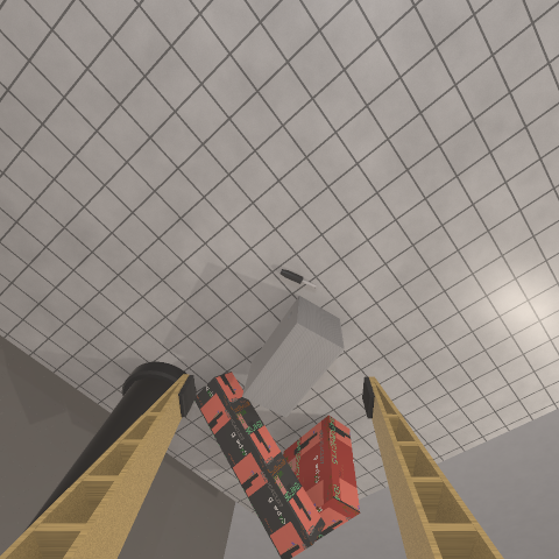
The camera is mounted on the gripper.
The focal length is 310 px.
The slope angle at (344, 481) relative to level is 90°.
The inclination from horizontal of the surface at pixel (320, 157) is 0°.
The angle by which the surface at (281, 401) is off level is 0°.
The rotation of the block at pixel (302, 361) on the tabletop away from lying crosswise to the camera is 59°.
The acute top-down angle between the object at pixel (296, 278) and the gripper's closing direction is 24°.
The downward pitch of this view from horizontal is 65°.
